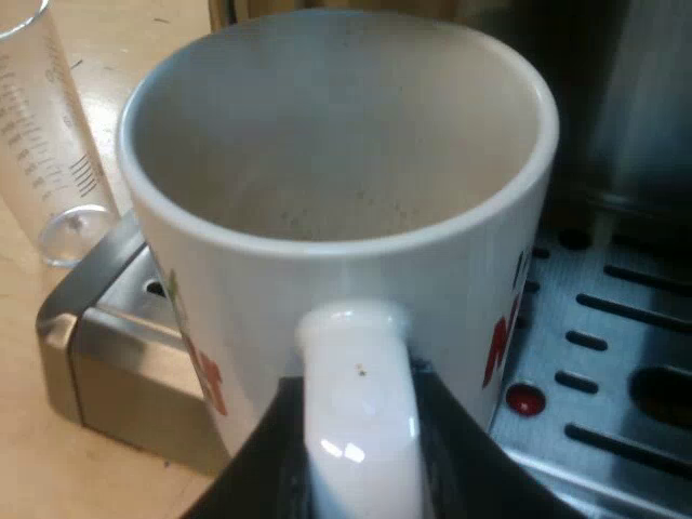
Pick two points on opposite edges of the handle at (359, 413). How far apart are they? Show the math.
Real size ~ 1.5 cm
Edge pixels: (303, 421), (417, 405)
Size in the image = sqrt((417 - 303)**2 + (421 - 405)**2) = 115 px
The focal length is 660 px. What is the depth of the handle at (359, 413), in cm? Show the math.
Depth = focal length * real size / size in the image = 660 * 1.5 / 115 = 8.6 cm
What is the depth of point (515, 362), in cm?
19.6
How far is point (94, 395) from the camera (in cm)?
22.2
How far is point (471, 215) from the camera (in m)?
0.102
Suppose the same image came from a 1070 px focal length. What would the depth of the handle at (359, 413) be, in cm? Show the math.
Depth = focal length * real size / size in the image = 1070 * 1.5 / 115 = 14.0 cm
